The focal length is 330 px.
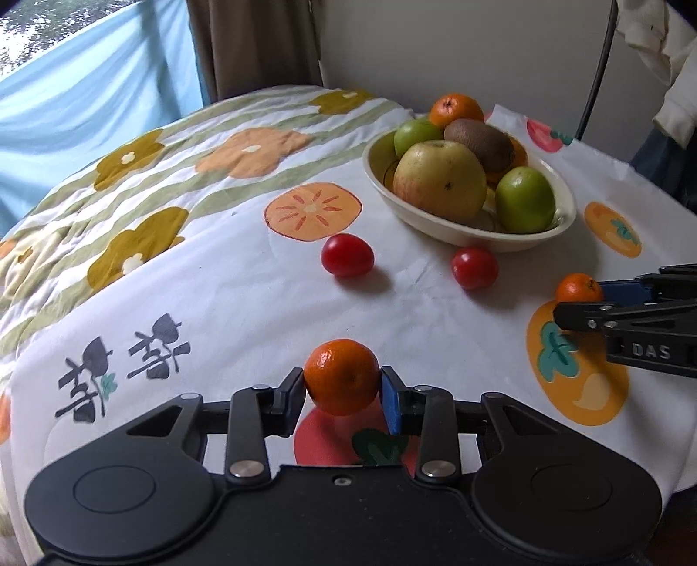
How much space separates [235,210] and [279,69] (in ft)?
3.460

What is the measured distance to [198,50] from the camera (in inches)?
37.06

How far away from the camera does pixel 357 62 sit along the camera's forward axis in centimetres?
103.8

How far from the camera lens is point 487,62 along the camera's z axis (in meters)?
0.676

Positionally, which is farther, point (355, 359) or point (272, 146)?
point (272, 146)

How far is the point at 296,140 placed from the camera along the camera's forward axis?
751 mm

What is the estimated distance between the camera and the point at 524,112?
0.699 metres

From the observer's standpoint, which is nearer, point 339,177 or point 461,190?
point 461,190

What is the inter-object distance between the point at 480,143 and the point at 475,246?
0.094 metres

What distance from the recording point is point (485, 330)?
195 mm

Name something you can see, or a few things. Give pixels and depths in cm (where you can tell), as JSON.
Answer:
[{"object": "blue curtain", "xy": [87, 96]}, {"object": "pale wall", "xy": [479, 44], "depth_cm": 64.9}, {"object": "thin dark rod", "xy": [598, 75]}, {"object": "cream bowl", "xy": [436, 227], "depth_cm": 21.5}, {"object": "small mandarin", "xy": [342, 377], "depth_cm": 13.5}]

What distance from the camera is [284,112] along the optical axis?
0.878 metres

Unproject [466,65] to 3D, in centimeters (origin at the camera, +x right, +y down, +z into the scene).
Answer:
(37.4, -71.5, 73.6)

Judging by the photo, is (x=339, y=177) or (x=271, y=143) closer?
(x=339, y=177)

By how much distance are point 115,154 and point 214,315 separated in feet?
3.430

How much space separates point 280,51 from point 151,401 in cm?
150.3

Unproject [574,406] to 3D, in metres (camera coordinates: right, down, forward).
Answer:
(0.144, 0.065, 0.157)

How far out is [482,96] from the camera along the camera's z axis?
77.1 centimetres
